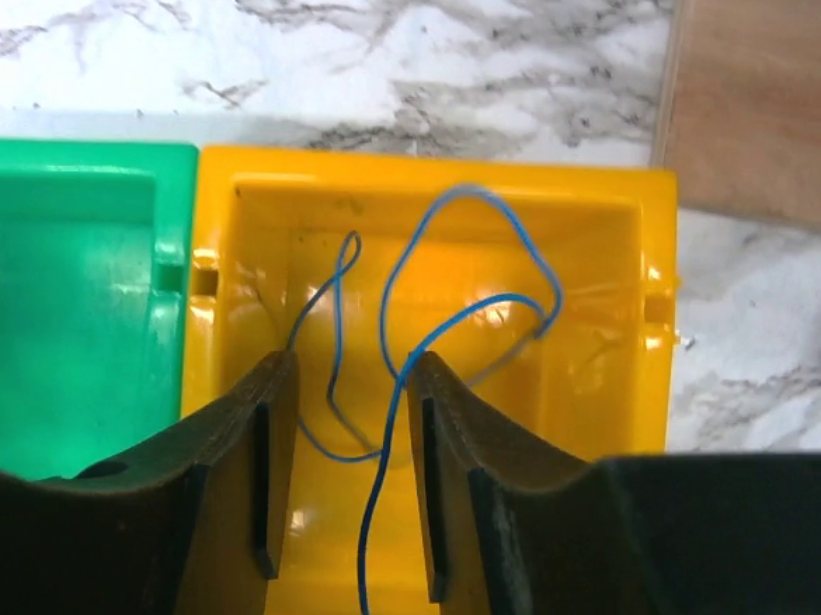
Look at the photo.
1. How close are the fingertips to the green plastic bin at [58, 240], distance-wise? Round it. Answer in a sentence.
The gap between the jaw tips and the green plastic bin at [58, 240] is about 14 cm.
